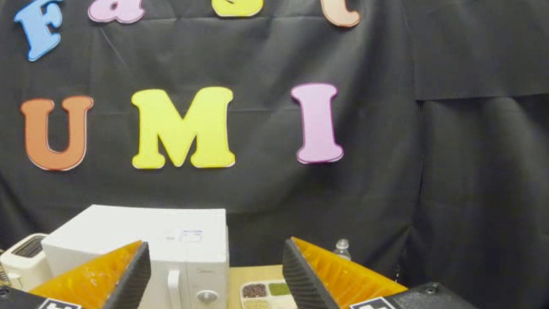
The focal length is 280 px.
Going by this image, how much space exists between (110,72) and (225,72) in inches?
15.63

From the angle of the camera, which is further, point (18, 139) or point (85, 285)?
point (18, 139)

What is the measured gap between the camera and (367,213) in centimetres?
98.7

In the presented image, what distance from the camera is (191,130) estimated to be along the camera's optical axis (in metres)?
0.851

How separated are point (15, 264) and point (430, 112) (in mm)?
1391

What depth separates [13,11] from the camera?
536mm

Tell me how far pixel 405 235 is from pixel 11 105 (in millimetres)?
1735

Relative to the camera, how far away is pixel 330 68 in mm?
901

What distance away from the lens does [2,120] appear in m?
0.625

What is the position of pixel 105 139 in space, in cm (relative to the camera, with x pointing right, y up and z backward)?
(-54.6, 5.1, -74.8)

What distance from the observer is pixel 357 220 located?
38.79 inches

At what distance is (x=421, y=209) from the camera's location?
969 millimetres

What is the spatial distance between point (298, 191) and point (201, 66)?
0.588 metres

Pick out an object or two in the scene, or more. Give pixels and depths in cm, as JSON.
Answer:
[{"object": "vertical handle", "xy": [175, 294], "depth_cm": 42.9}, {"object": "tray", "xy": [269, 299], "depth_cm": 62.8}, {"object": "knob", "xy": [208, 295], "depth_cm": 47.4}]

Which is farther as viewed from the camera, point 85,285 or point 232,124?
point 232,124

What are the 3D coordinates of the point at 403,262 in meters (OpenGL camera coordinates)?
(0.623, -0.548, -1.038)

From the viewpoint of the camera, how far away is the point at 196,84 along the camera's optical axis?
835mm
